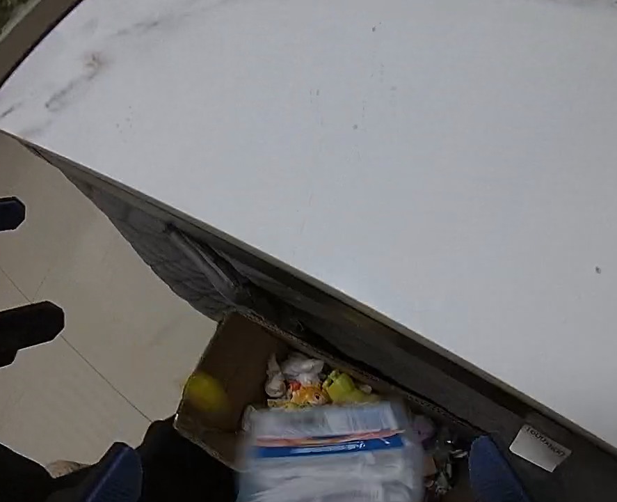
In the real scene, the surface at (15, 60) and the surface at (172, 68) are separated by 2.573 m, point to point.
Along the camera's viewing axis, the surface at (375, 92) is 0.213 m out.
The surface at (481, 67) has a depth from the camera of 0.207 m.
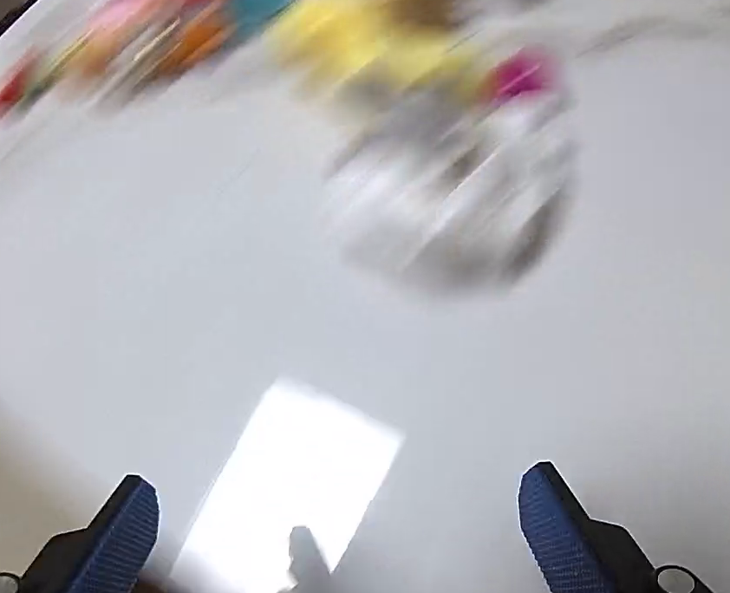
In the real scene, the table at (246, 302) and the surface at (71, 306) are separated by 0.093 m, point to point.
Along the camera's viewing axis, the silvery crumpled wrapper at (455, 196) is 0.218 m out.
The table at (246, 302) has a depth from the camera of 0.210 m.
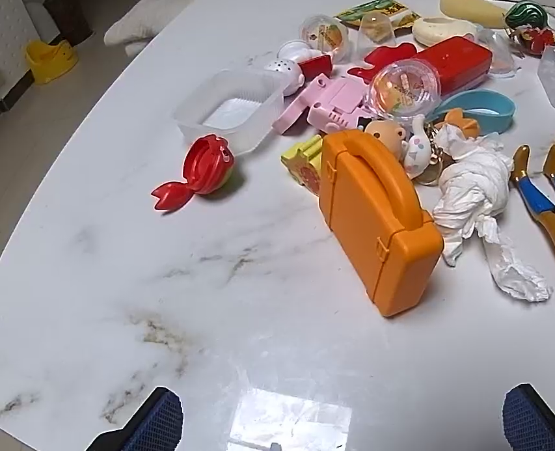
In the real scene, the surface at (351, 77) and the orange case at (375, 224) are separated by 0.148 m, point to point.
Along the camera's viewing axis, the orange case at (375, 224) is 0.164 m out.
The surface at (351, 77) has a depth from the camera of 0.268 m.
